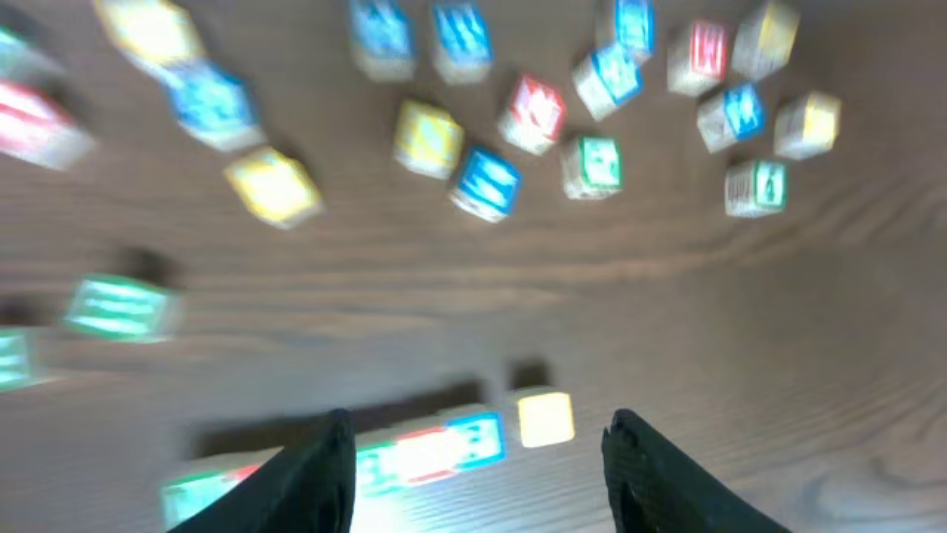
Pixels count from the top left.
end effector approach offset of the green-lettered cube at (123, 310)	14.6 cm.
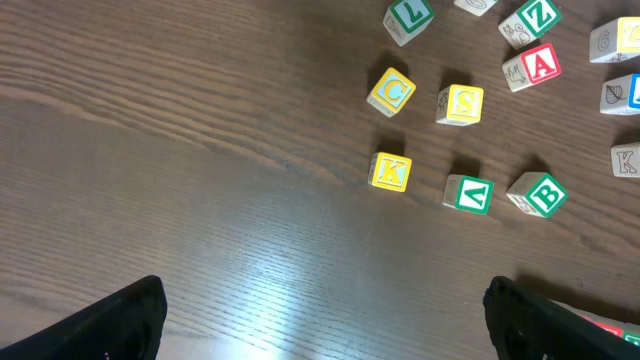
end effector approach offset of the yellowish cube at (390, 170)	19.0 cm.
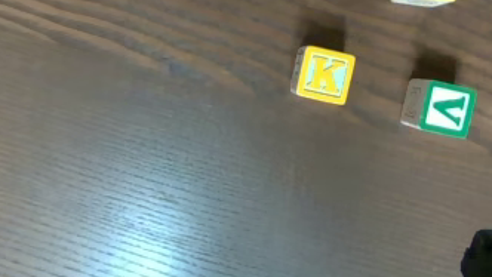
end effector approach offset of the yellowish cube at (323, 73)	19.0 cm.
